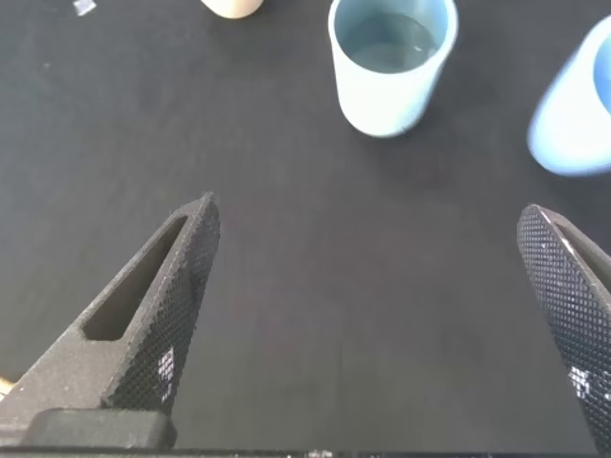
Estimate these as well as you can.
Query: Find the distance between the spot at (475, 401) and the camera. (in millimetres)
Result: 287 mm.
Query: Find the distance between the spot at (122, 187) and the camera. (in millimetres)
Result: 347 mm.
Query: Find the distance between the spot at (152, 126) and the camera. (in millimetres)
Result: 351 mm.
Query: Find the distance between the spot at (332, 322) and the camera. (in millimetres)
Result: 308 mm.
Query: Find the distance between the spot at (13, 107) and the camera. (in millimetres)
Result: 371 mm.
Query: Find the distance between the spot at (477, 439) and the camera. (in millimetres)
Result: 282 mm.
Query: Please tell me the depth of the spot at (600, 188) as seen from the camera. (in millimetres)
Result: 298 mm.
